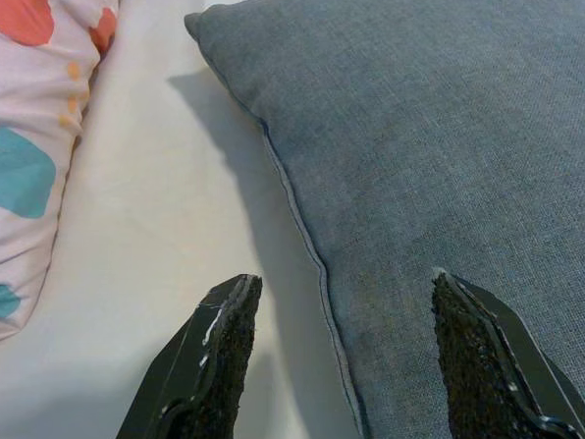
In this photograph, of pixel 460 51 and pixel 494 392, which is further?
pixel 460 51

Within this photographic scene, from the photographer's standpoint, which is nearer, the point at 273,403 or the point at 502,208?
the point at 502,208

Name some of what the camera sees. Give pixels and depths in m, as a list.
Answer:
- grey pillow [445, 153]: 0.168 m
- cream bed sheet [160, 212]: 0.275 m

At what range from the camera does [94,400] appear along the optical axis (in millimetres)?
210

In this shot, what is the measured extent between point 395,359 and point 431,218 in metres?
0.057

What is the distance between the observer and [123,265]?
0.253 m

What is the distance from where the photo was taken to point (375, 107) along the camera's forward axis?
0.625 ft

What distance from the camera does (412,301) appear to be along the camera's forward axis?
153 mm

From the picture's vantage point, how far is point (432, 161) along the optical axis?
0.553ft

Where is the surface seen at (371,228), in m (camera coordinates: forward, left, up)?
(0.174, -0.034, -0.004)

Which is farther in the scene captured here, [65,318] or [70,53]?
[70,53]

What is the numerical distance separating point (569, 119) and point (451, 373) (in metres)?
0.131

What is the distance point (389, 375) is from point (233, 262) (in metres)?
0.130

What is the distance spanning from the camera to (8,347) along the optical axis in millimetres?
225

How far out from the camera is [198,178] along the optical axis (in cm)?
29.1

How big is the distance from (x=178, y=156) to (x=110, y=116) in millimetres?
72

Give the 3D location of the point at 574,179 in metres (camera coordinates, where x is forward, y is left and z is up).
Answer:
(0.152, -0.107, 0.015)

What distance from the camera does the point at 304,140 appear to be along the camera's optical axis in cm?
21.2
